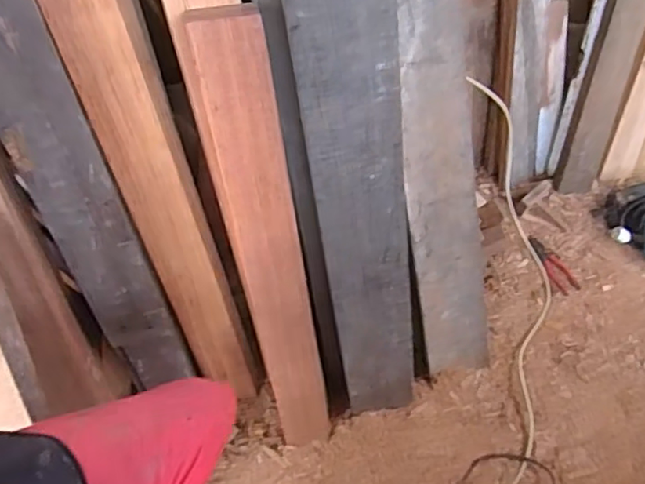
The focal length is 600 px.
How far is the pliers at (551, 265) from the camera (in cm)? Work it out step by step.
Opposite edges: (534, 237), (576, 290)
Physical size parallel to the image plane: about 18.9 cm
Apparent size = sqrt((576 - 534)^2 + (290 - 237)^2) = 68 px
Depth = focal length * physical size / apparent size = 600 * 18.9 / 68 = 166.8 cm
